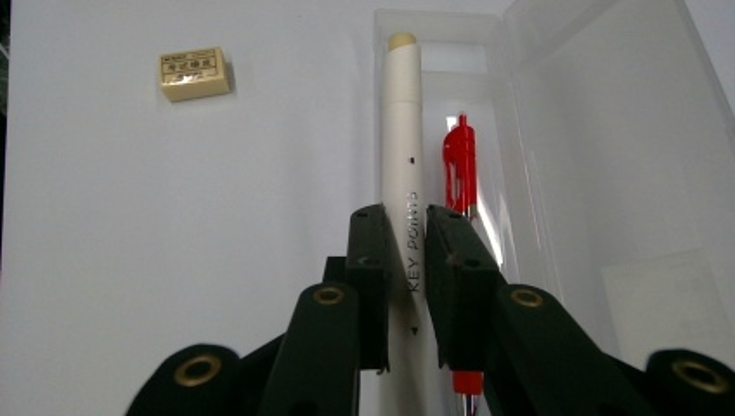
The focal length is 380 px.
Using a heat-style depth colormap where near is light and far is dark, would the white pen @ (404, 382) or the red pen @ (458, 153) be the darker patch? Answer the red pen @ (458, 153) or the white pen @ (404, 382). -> the red pen
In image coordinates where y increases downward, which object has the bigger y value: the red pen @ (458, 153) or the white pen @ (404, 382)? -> the white pen
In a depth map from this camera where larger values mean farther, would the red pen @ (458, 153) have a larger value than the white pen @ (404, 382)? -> yes
